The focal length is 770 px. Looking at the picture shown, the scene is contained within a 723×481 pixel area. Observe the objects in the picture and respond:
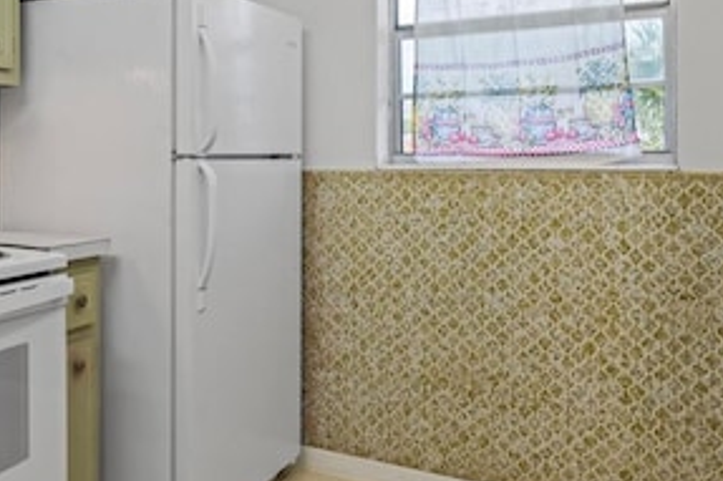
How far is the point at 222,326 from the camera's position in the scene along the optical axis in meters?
2.37

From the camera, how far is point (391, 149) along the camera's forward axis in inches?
115

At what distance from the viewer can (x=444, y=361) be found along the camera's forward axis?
2793mm

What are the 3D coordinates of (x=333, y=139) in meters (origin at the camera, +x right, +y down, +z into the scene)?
(-0.11, -0.38, 2.90)

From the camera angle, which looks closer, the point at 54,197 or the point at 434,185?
the point at 54,197

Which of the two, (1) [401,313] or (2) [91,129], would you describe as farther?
(1) [401,313]

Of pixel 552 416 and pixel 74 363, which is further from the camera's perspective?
pixel 552 416

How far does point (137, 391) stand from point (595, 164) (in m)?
1.62

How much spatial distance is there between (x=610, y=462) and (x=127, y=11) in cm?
204

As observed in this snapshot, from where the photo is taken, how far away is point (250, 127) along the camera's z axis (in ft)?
8.08

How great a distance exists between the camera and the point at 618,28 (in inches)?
103

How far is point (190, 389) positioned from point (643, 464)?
55.6 inches

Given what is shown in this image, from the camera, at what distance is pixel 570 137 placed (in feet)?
8.83

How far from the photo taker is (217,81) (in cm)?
226

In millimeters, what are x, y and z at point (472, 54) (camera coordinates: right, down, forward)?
(382, -668, 2781)

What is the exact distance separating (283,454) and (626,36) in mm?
1830

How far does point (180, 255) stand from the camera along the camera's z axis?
2193 millimetres

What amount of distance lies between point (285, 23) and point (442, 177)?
30.3 inches

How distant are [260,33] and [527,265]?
116 cm

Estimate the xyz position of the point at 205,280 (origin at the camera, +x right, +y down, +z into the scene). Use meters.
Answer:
(-0.46, 0.12, 2.24)

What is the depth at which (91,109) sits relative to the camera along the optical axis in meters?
2.23
